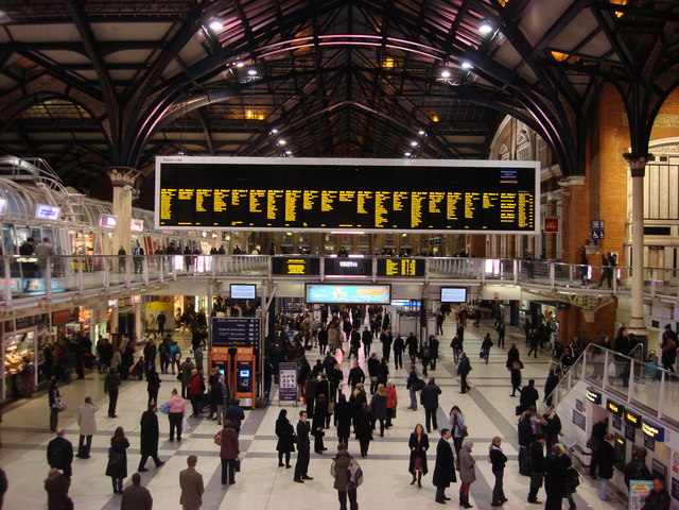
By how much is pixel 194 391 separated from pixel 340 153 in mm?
57202

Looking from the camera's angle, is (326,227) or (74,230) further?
(74,230)

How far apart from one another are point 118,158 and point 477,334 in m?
22.0

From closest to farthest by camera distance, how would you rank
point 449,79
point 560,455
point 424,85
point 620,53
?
point 560,455
point 620,53
point 449,79
point 424,85

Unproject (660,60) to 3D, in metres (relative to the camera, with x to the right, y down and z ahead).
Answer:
(9.57, -5.80, 17.02)

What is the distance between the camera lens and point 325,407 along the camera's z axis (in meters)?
12.7

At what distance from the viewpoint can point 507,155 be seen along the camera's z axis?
121 feet

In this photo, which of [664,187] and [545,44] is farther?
[664,187]

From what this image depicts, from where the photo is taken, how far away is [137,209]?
3416 cm

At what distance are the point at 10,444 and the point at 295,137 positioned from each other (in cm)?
3876

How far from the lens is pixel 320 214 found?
1828 centimetres

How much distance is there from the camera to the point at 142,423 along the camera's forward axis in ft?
36.5

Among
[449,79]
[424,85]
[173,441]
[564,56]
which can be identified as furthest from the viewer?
[424,85]

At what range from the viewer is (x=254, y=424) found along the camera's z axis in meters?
14.5

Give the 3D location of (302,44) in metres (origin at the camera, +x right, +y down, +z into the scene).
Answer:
(-1.70, -9.78, 26.52)

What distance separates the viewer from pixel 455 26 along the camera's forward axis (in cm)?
2281

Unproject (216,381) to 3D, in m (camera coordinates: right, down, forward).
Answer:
(-3.11, 3.22, 14.49)

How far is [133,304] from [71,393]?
27.8 ft

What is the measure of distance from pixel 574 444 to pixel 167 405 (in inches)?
358

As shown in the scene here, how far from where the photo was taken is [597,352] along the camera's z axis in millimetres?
12367

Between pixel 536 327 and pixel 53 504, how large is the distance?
2487 cm

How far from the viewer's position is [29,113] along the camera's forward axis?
35.8 m

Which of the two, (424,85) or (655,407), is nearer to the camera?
(655,407)
